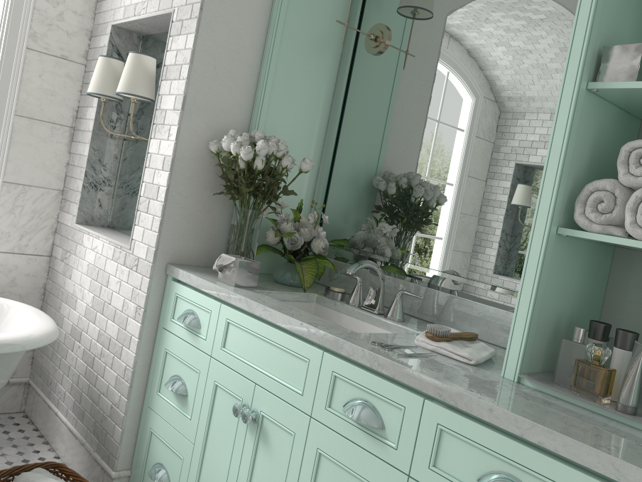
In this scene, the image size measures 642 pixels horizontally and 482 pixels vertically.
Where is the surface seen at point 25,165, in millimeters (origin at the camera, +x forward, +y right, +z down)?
(3420, -1628, -417)

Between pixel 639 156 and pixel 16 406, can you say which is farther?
pixel 16 406

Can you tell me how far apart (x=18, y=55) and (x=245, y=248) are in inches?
69.5

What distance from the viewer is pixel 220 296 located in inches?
95.1

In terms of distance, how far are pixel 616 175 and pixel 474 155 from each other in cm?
61

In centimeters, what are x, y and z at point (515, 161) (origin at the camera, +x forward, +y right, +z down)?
(236, 73, -30)

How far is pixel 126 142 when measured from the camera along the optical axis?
3.44 metres

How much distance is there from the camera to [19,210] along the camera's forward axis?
3441 millimetres

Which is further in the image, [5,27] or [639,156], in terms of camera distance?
[5,27]

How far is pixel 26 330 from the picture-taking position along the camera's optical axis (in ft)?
8.75

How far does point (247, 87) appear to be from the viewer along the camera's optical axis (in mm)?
2856

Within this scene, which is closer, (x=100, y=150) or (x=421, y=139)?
(x=421, y=139)

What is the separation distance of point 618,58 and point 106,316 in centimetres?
237

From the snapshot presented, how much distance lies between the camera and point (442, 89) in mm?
2646

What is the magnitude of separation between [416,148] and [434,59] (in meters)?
0.39

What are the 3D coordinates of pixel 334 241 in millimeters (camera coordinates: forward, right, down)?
(3036, 63, 1)

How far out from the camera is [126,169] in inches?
134

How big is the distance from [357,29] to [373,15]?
20 centimetres

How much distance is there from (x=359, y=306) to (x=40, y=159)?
206 cm

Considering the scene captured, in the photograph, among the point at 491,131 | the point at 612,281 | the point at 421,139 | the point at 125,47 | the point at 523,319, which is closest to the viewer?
the point at 523,319

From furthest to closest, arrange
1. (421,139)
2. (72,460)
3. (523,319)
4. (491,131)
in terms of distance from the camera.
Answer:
(72,460) > (421,139) > (491,131) > (523,319)

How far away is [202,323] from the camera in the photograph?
2.51m

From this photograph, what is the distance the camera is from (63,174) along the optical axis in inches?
140
